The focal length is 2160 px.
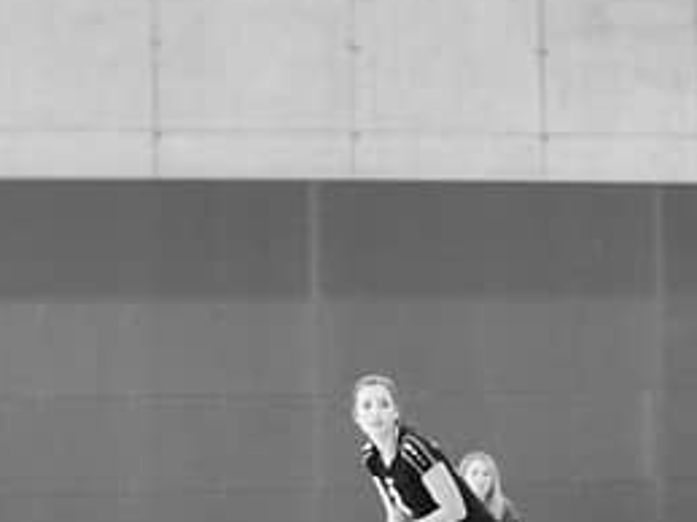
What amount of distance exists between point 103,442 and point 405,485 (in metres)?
7.46

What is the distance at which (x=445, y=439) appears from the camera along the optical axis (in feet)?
60.6

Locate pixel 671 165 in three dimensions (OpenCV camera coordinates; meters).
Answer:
(2.83, -0.84, 18.96)

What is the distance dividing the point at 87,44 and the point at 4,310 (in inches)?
91.4

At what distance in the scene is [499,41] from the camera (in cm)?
1872

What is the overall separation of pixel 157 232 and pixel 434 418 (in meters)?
2.85

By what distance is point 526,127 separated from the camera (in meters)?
18.8

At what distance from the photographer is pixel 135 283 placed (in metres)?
18.1

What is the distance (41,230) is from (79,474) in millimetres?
2047

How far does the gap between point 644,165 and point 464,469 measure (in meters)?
6.13

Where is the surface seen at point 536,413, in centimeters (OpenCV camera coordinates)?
(162, 131, 1859)

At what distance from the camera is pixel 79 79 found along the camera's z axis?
18.0 meters

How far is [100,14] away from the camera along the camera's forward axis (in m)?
18.1

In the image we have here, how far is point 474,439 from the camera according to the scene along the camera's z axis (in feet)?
60.7

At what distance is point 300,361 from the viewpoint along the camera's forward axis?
18240 mm

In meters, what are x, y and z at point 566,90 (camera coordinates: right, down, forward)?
(1.90, -1.49, 18.82)

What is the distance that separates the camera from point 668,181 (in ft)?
62.1

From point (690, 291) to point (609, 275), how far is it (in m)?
0.75
